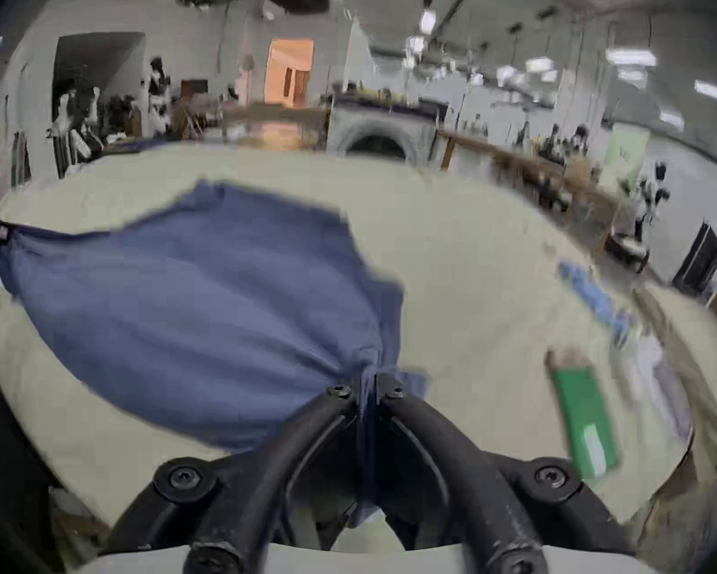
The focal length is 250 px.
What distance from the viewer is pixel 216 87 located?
3.926 metres

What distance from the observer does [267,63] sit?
4.202 meters

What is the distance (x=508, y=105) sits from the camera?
4947 mm

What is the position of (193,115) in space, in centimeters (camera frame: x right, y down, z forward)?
(-289.9, -287.1, 308.4)

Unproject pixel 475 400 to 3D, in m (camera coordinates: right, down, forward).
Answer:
(0.094, 0.095, 0.182)

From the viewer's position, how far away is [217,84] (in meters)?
3.900

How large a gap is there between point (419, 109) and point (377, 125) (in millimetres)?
251

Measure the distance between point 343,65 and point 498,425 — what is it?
21.630 ft

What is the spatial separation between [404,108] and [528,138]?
5733 mm

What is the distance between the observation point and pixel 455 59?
465.2cm

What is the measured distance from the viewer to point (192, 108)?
2971 millimetres

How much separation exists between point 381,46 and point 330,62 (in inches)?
62.14

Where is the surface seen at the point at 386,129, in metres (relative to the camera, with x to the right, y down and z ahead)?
(0.151, -0.869, 1.215)

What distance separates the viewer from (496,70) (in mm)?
4488

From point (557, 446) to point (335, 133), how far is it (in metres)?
1.513

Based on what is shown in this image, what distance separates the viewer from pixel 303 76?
4.591m

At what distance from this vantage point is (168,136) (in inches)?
97.23
